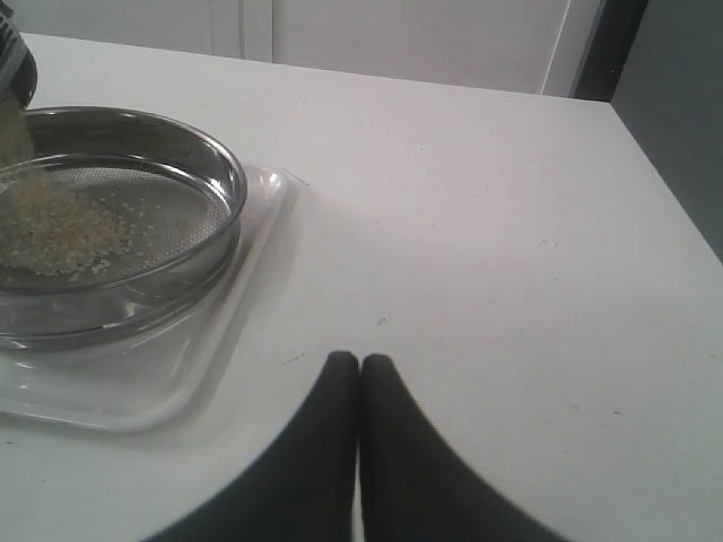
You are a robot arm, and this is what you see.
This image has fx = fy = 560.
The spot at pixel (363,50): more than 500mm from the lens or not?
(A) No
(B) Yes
(B)
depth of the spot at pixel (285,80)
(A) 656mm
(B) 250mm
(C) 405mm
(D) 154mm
(A)
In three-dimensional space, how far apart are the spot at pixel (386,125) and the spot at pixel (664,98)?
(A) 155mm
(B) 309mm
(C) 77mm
(B)
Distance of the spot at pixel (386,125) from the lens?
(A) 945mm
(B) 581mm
(B)
